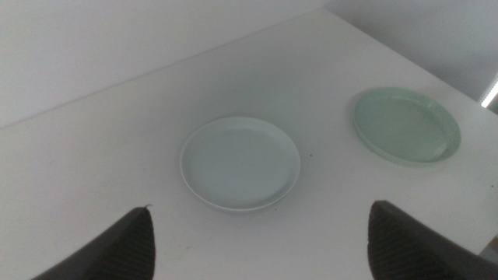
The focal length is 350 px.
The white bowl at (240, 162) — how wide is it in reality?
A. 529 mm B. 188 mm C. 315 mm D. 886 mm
B

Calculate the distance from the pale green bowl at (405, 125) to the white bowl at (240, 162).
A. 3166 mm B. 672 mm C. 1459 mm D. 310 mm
D

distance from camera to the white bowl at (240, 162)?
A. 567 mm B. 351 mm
A

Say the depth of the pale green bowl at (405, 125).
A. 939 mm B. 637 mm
B

